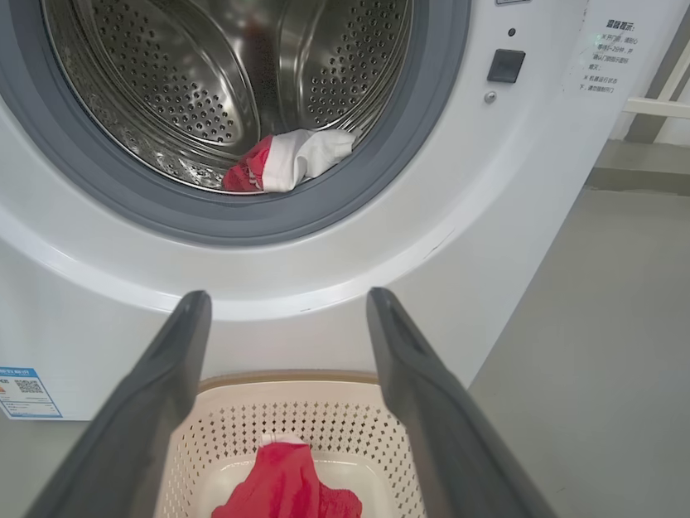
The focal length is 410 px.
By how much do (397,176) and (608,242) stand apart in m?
0.982

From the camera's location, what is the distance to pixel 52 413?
0.465m

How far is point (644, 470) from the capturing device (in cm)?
60.4

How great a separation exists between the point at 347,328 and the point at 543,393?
42.8cm

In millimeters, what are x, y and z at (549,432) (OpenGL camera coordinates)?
(301, -258, -630)

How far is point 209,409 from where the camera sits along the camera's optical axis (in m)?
0.446

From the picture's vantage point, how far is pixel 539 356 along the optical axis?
0.752 m

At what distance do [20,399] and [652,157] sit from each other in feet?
6.015

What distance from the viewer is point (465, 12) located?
11.27 inches

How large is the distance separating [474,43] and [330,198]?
0.519ft

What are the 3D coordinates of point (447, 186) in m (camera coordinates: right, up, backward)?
(0.088, 0.062, -0.365)

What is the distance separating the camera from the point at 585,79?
0.309 meters

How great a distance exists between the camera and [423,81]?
1.015ft

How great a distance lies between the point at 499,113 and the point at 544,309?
2.076 ft

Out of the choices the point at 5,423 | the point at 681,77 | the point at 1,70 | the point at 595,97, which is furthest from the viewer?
the point at 681,77

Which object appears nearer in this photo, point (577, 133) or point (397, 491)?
point (577, 133)

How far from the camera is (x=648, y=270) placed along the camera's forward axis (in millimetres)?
1031

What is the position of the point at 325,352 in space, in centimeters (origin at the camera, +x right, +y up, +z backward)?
(-2.2, -10.7, -45.4)

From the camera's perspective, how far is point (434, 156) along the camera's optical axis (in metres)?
0.349

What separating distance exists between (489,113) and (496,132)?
0.67 inches

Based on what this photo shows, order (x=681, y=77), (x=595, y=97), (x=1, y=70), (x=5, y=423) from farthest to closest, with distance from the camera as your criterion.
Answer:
1. (x=681, y=77)
2. (x=5, y=423)
3. (x=595, y=97)
4. (x=1, y=70)

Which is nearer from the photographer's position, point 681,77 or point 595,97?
point 595,97
